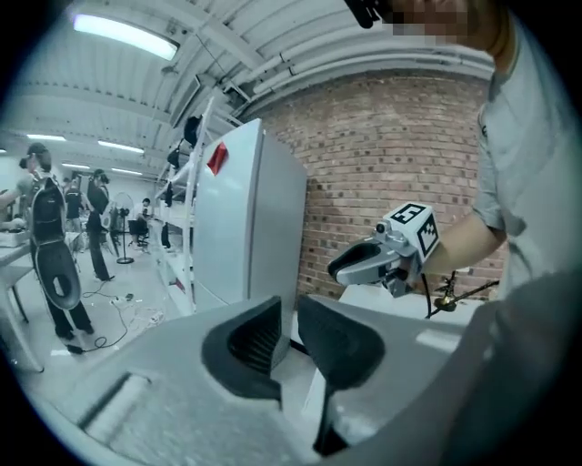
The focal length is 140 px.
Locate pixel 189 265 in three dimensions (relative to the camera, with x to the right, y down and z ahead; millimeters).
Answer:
(-687, 238, 795)

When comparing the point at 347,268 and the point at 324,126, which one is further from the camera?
the point at 324,126

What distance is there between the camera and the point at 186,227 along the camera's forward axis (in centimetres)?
76.7

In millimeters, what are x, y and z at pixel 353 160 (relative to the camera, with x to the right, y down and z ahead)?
(439, -491, 856)

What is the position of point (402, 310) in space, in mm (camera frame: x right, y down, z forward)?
(543, 393, 502)

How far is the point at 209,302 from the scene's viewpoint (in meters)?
0.680

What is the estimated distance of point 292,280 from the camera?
928 millimetres

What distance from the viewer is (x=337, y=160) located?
0.916m

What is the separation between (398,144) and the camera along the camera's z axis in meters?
0.683

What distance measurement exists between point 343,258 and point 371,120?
3.670ft

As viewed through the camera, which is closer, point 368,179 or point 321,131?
point 368,179

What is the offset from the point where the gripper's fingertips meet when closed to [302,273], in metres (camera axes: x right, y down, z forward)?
(0.083, 0.289, 0.946)

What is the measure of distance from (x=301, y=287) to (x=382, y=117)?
1.442m

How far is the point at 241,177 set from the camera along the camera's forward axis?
0.532 metres

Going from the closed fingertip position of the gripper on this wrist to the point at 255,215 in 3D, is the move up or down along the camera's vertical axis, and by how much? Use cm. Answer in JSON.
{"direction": "up", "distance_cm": 11.7}

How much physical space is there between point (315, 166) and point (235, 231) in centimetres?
80.9

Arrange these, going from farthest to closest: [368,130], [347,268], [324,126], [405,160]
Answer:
[324,126], [368,130], [405,160], [347,268]

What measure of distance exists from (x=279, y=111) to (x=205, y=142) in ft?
2.951

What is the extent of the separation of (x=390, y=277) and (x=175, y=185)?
6.119ft

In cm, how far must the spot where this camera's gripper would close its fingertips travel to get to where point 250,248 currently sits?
48.6

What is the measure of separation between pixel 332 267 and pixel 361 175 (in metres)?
0.836

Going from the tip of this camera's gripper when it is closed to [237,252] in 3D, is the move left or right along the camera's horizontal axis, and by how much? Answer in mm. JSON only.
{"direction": "left", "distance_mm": 227}

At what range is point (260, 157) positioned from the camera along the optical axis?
546 millimetres

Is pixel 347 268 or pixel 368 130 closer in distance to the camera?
pixel 347 268

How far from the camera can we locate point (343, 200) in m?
0.902

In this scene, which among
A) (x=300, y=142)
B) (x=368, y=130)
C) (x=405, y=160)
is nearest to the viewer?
(x=405, y=160)

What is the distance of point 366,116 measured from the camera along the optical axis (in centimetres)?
77.8
